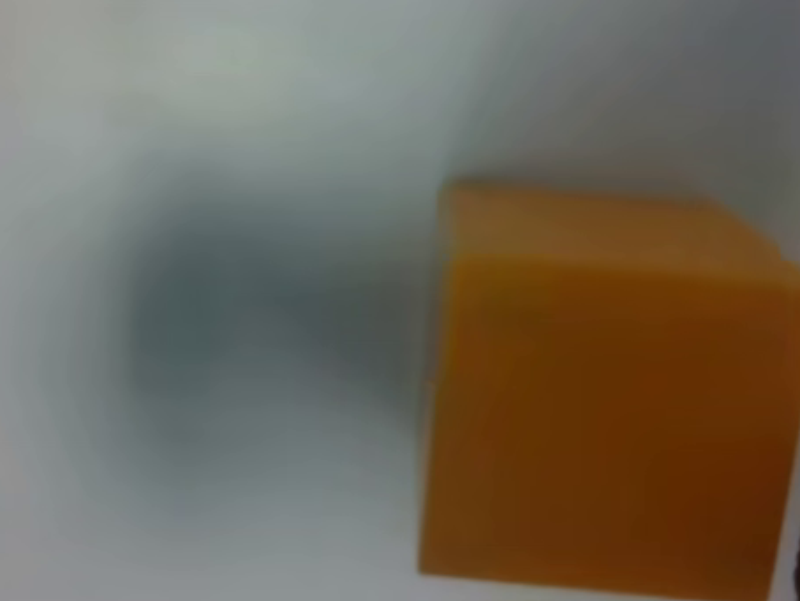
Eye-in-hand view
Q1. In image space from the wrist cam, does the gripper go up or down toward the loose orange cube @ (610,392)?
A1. Up

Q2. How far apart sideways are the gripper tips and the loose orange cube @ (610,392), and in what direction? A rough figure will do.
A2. 28 mm right

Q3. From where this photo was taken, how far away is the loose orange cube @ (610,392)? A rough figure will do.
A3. 119 mm

